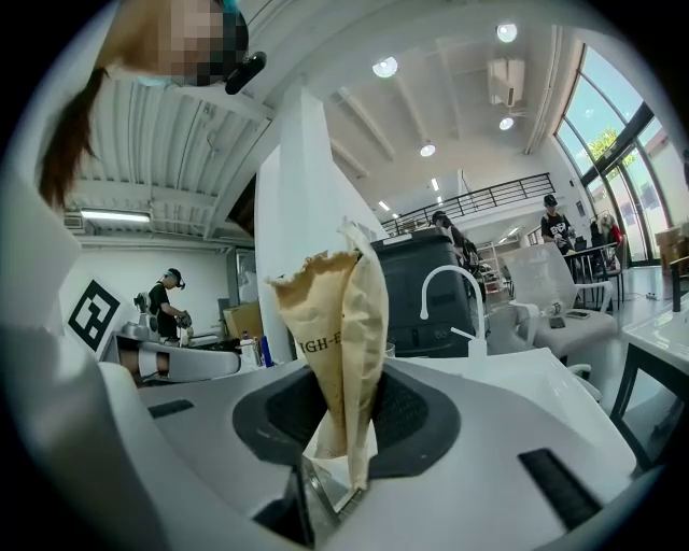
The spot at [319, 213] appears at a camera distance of 68 cm.
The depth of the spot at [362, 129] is 384 cm.
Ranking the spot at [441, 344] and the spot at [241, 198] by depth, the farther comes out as the spot at [241, 198].
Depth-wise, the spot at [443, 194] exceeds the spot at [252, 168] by 338 cm.
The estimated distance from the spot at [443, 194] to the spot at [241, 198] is 598 cm.
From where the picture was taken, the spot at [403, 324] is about 72 cm away.
